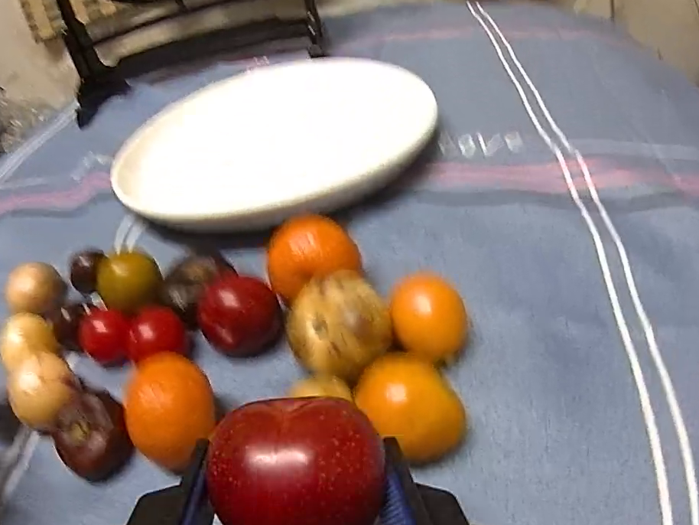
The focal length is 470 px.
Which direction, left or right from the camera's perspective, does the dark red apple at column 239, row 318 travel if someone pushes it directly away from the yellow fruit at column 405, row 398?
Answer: left
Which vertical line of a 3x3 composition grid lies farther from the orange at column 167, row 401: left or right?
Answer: right
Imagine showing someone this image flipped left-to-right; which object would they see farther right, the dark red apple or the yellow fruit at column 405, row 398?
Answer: the dark red apple
